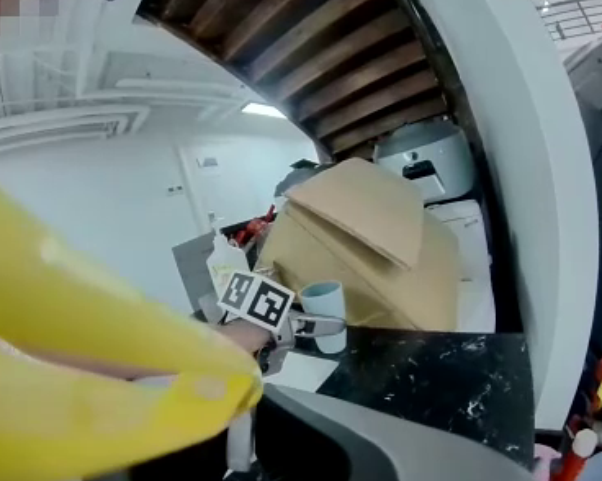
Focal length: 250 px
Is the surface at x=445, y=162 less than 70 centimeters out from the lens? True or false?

False.

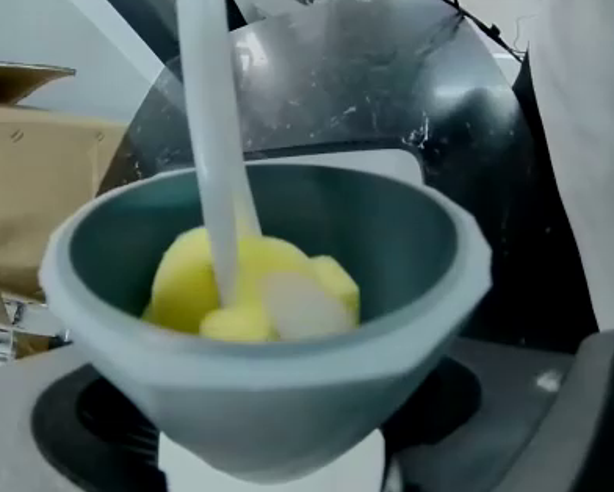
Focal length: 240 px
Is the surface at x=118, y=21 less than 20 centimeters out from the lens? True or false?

False.

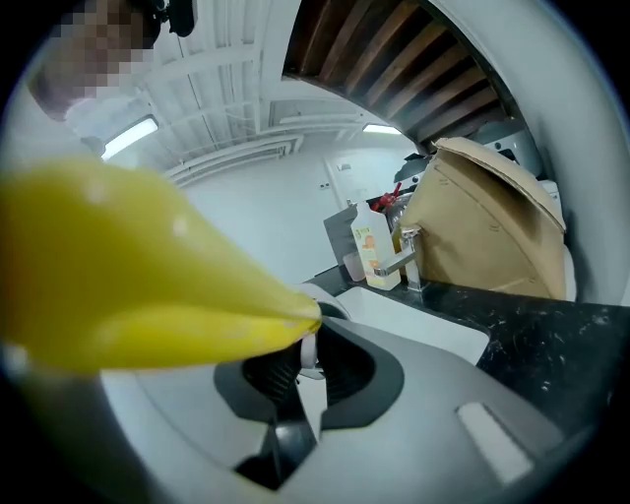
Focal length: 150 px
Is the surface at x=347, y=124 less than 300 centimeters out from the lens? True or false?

True.

